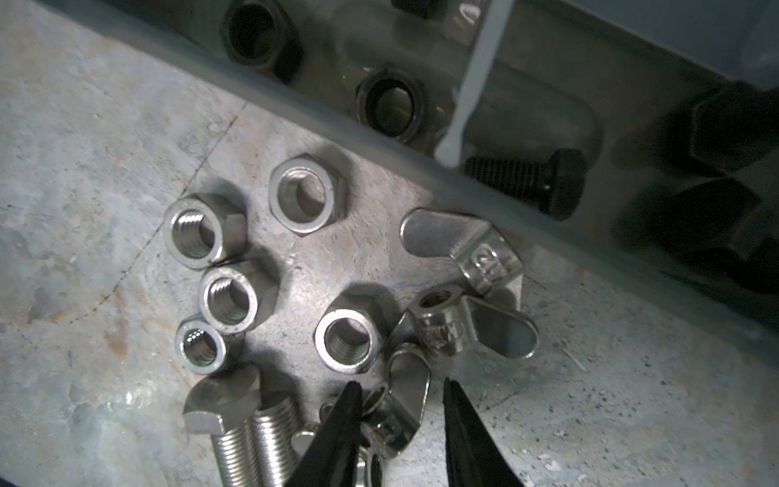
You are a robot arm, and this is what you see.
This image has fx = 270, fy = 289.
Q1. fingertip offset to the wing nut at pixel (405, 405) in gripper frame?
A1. right: 0.3 cm; down: 0.3 cm; back: 0.1 cm

